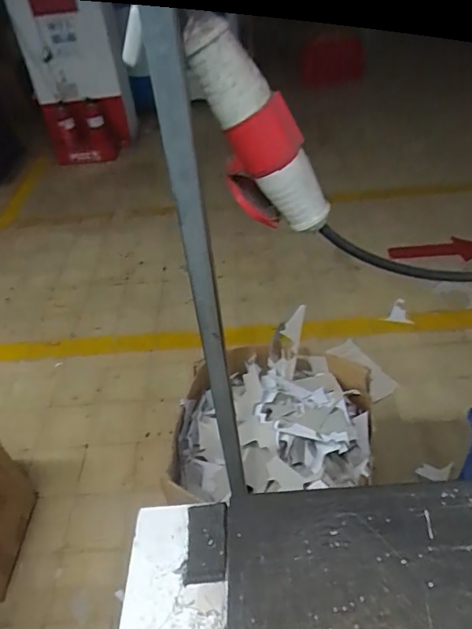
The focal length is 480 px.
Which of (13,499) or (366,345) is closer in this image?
(13,499)

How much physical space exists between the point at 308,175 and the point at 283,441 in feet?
3.160

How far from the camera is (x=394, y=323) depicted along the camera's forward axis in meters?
2.108

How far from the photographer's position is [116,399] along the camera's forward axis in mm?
2110

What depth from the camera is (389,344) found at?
6.846 ft

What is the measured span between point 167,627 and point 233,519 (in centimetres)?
12.5

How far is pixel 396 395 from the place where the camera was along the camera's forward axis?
1926 mm

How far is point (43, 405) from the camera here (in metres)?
2.100

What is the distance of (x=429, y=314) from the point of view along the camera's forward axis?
214.6cm

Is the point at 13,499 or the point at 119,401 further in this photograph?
the point at 119,401

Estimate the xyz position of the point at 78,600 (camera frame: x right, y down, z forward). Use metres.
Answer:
(-0.489, 0.885, 1.499)

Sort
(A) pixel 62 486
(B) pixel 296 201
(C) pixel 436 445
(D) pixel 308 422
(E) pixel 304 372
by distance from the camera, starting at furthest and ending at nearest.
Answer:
(C) pixel 436 445 → (A) pixel 62 486 → (E) pixel 304 372 → (D) pixel 308 422 → (B) pixel 296 201

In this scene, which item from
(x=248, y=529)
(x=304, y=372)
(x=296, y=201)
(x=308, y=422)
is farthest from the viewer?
(x=304, y=372)

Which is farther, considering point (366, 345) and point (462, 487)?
point (366, 345)

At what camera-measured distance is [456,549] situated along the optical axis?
501 mm

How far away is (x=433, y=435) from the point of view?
6.488 feet

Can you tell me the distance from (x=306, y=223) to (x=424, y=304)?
70.93 inches

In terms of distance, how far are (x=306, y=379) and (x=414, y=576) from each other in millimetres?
970

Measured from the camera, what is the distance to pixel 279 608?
1.583ft

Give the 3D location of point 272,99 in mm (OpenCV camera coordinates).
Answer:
(33, -195, 439)

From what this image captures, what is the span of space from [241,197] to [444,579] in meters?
0.440

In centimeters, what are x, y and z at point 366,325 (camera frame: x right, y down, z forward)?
(58.3, 4.9, 214.6)

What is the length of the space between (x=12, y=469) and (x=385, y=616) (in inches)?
57.55
